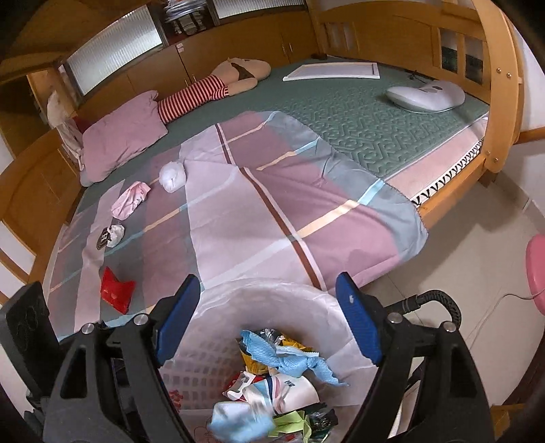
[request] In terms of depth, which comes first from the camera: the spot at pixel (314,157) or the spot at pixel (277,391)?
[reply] the spot at pixel (277,391)
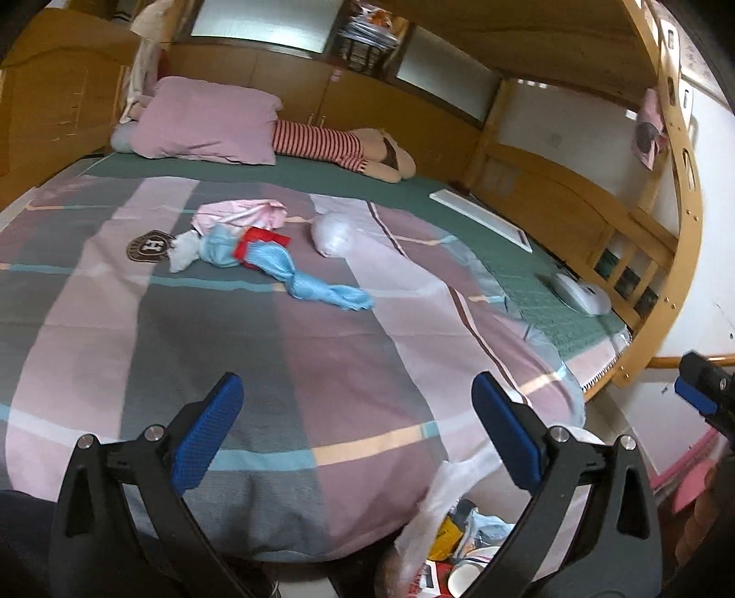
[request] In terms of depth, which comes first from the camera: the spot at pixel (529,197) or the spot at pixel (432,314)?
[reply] the spot at pixel (432,314)
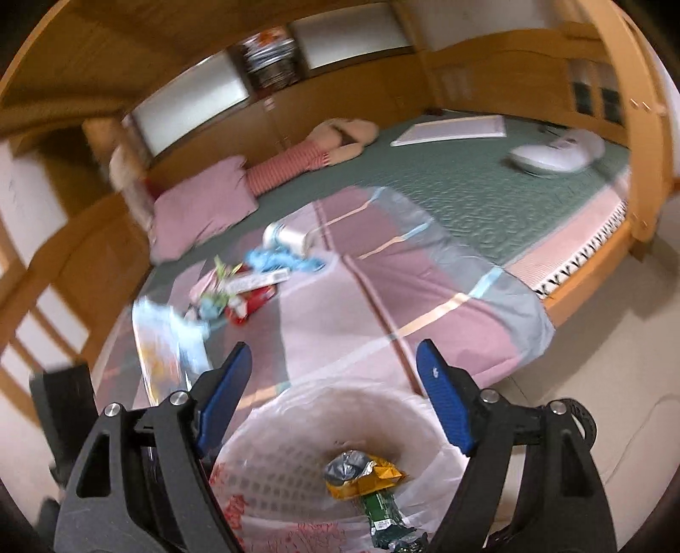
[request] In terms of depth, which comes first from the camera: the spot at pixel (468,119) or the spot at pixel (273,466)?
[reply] the spot at pixel (273,466)
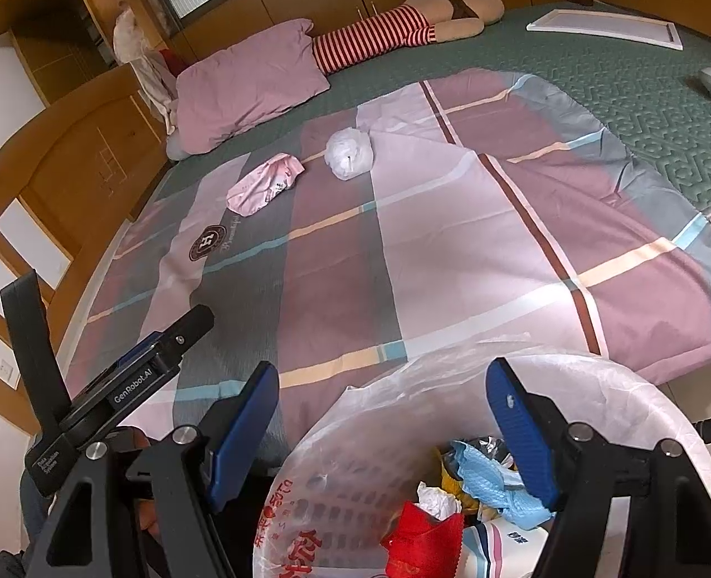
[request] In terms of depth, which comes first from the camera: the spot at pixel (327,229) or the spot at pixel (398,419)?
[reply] the spot at pixel (398,419)
